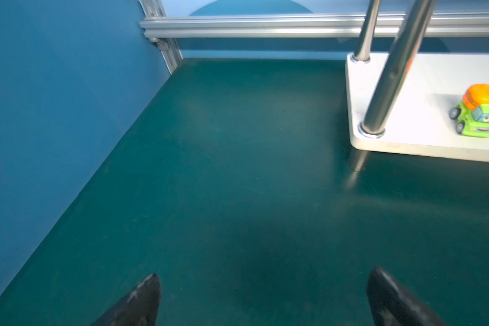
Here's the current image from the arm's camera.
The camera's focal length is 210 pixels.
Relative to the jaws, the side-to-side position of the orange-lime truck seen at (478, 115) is 226 millimetres right.
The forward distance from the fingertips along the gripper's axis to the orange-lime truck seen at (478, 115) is 146 millimetres.
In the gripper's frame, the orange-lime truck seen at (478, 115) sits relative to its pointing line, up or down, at 32 millimetres up.
